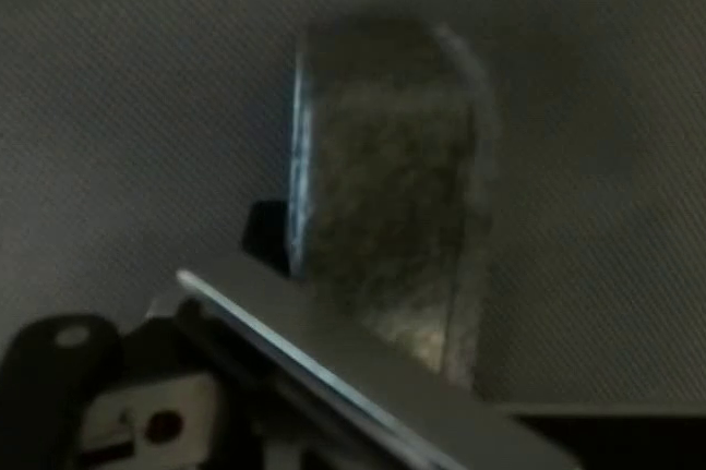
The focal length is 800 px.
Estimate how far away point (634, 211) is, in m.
0.182
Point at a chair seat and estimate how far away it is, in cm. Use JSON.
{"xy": [35, 134], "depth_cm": 16.0}
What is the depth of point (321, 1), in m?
0.159
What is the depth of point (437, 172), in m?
0.133
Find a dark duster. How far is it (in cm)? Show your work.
Position in the image: (385, 177)
Endpoints: (289, 193), (494, 205)
Size in pixels = sqrt((494 - 289)**2 + (205 - 193)**2) = 205 px
Physical size ~ 3.5 cm
Depth = focal length * physical size / size in pixels = 800 * 3.5 / 205 = 13.7 cm
